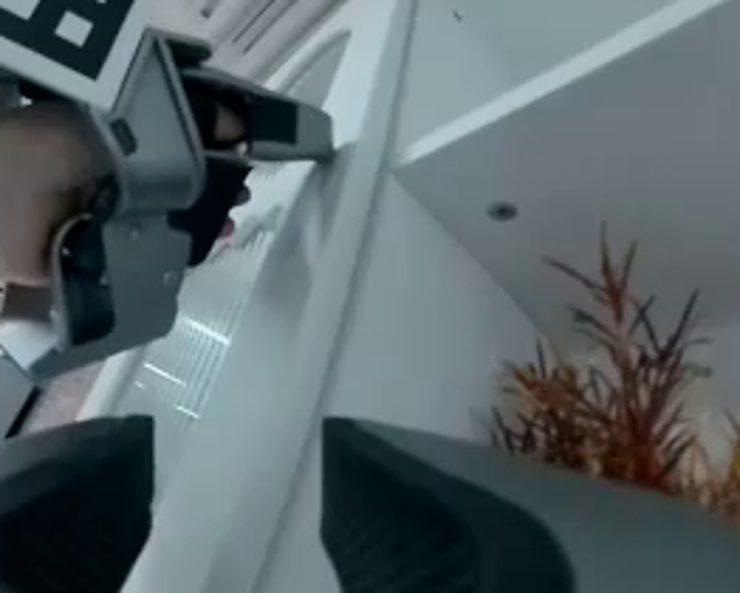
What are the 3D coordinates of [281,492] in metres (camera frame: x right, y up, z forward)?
(-0.028, -0.069, 0.145)

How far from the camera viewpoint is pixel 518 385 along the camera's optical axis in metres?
0.261

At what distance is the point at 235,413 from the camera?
0.170m

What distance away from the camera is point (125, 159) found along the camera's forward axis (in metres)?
0.103

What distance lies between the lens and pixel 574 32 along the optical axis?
416 millimetres

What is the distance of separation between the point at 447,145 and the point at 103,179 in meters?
0.158

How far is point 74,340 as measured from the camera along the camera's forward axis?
117 mm

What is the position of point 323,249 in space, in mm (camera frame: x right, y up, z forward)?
(-20, 20, 190)

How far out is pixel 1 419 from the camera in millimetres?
1737

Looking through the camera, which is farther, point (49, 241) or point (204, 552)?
point (204, 552)

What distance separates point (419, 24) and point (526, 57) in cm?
19.9

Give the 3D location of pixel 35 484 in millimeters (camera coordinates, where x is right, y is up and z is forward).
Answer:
(-52, -35, 55)

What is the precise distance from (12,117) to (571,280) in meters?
0.297

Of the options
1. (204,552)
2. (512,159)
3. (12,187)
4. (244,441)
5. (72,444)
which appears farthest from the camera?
(512,159)

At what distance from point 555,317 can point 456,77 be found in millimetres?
199

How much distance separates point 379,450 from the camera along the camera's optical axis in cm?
9.0

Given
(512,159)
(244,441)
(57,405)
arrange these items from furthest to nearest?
(57,405)
(512,159)
(244,441)

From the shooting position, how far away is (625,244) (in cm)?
23.5

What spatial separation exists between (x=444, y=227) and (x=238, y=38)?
50.01 inches

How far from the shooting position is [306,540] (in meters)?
0.148

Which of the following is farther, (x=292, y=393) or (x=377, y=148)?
(x=377, y=148)

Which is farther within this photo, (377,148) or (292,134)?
(377,148)

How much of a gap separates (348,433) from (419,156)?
15.7 centimetres
